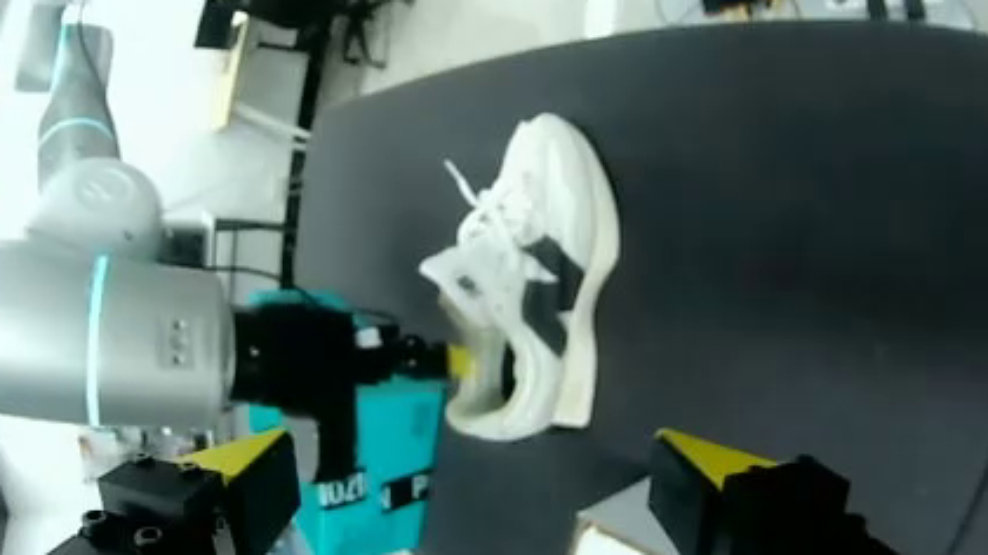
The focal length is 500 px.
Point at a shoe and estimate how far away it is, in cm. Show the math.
Location: (535, 250)
Endpoints: (488, 439), (543, 116)
Span in pixels = √((543 - 488)² + (439 - 116)²) = 328 px
Physical span ≈ 27.9 cm
Depth = focal length × physical span / span in pixels = 500 × 27.9 / 328 = 42.5 cm
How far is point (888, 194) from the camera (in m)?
0.24
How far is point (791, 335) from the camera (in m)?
0.29
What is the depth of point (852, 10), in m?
0.68
